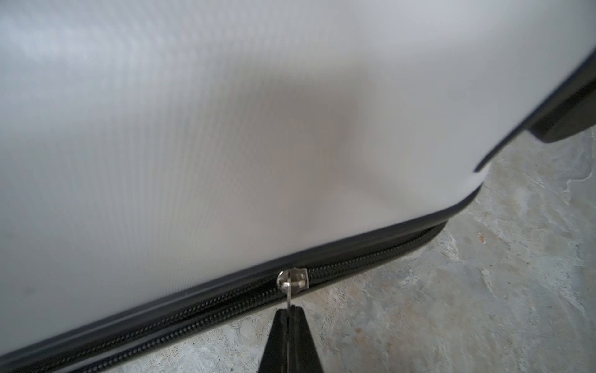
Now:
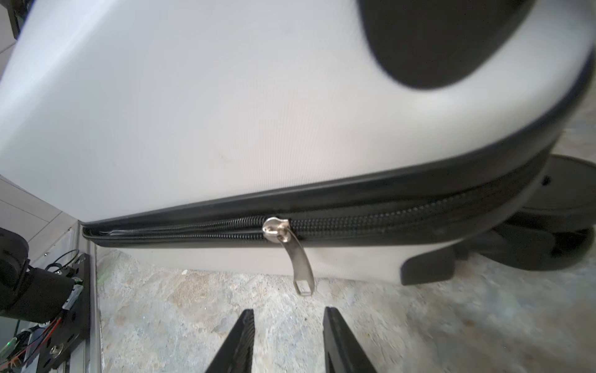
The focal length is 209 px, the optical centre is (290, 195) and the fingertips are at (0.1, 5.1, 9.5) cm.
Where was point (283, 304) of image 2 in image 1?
[203, 360]
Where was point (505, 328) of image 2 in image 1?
[377, 328]
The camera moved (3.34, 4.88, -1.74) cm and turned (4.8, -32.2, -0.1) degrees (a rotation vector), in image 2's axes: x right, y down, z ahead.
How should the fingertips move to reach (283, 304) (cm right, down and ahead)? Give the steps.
In image 1: (203, 360)
Lens distortion: small
Without the rotation = (203, 360) rotated by (-4.8, 32.2, 0.1) degrees = (323, 378)
Parallax in y = 378 - 304 = 74 px
Pixels from centre = 378 - 195 = 183 px
Depth = (focal length · move down - pixels from centre · move ahead) / parallax = (209 · 4.88 - 183 · (-1.74)) / 74 = (1019.92 - (-318.42)) / 74 = 1338.34 / 74 = 18.1 cm
Right of the camera ≈ -0.6 cm
Down from the camera ≈ 8.8 cm
From the fingertips = (right, down, depth) - fingertips = (-0.6, 8.8, 18.1) - (0.1, 5.1, 9.5) = (-0.7, 3.7, 8.6) cm
Between the fingers? no
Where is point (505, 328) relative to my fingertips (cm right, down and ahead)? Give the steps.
In image 1: (377, 328)
Lens distortion: small
Without the rotation = (377, 328) rotated by (-4.8, 32.2, 0.1) degrees = (608, 453)
Parallax in y = 453 - 328 = 125 px
Pixels from centre = 453 - 195 = 258 px
Depth = (focal length · move down - pixels from centre · move ahead) / parallax = (209 · 4.88 - 258 · (-1.74)) / 125 = (1019.92 - (-448.92)) / 125 = 1468.84 / 125 = 11.8 cm
Right of the camera ≈ 12.2 cm
Down from the camera ≈ 7.0 cm
From the fingertips = (right, down, depth) - fingertips = (12.2, 7.0, 11.8) - (0.1, 5.1, 9.5) = (12.1, 1.9, 2.3) cm
Between the fingers? no
